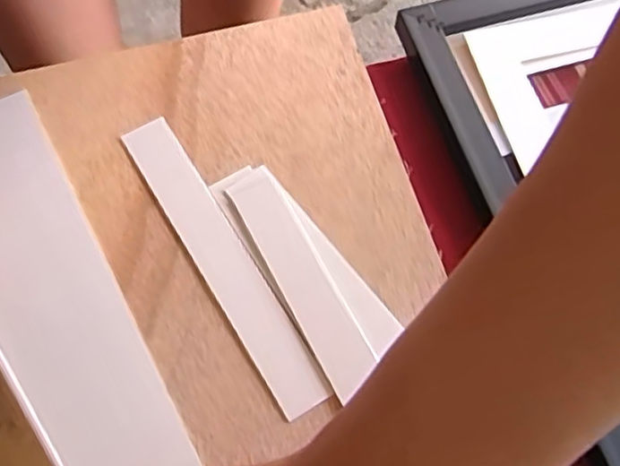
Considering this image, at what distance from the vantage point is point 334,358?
12.05 inches

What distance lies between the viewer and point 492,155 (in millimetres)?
345

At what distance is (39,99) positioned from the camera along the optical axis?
360 mm

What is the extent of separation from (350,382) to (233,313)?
0.065 meters

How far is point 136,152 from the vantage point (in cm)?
34.8

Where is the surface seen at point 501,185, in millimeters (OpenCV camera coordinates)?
(99, -25, 337)

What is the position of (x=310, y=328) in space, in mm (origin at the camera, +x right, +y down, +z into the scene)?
(0, 46, 312)

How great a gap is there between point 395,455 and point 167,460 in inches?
5.92

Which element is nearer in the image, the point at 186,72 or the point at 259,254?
the point at 259,254

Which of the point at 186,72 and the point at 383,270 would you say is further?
the point at 186,72

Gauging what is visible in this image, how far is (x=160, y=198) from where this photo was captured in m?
0.338

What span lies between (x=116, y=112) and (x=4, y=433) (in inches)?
6.80

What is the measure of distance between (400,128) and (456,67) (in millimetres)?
50

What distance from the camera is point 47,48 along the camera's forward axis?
552 mm

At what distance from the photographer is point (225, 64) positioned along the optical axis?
373mm

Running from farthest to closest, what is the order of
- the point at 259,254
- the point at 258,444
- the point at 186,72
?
the point at 186,72, the point at 259,254, the point at 258,444

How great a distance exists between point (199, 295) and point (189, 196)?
0.176ft

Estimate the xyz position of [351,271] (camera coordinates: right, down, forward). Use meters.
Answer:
(0.021, 0.019, 0.324)

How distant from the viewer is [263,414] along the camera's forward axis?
0.300 metres

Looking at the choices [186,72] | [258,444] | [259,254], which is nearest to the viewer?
[258,444]

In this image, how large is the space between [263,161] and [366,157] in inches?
2.20

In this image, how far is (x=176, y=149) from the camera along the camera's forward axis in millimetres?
349

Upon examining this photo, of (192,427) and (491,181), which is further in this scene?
(491,181)
